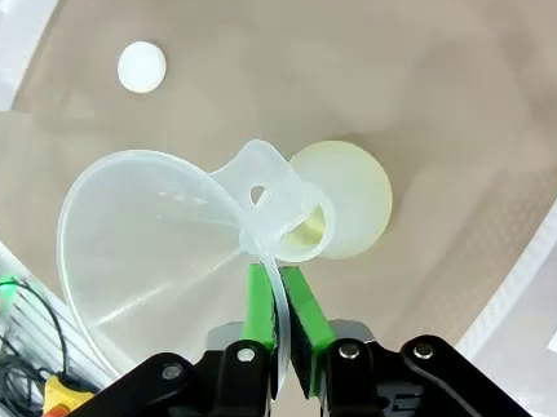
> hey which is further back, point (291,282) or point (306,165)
Point (306,165)
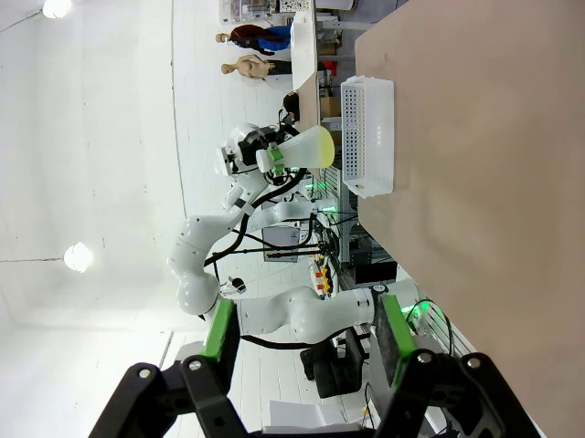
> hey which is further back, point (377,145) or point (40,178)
Point (40,178)
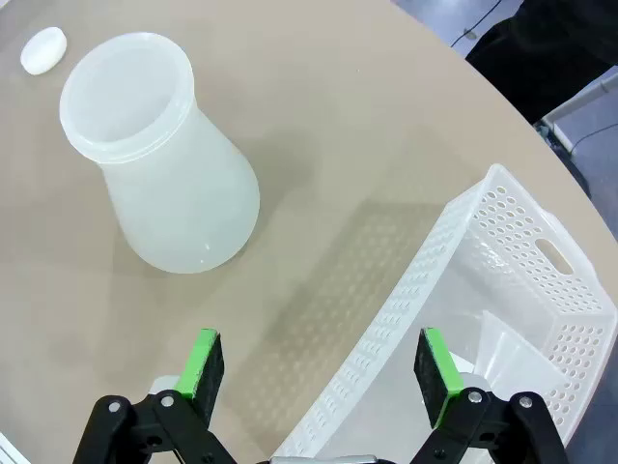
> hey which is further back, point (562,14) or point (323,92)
Point (562,14)
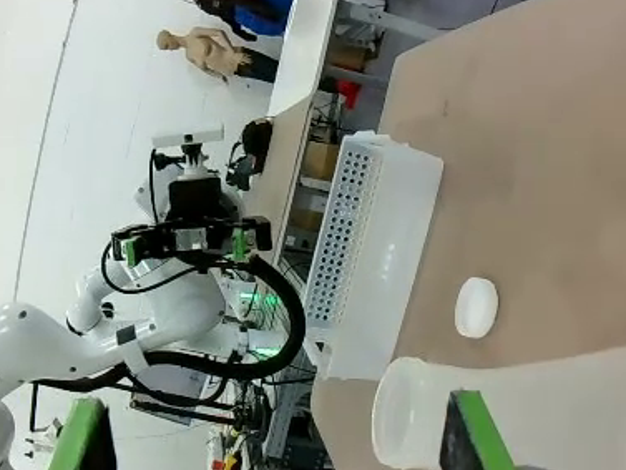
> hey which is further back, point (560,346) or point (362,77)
Point (362,77)
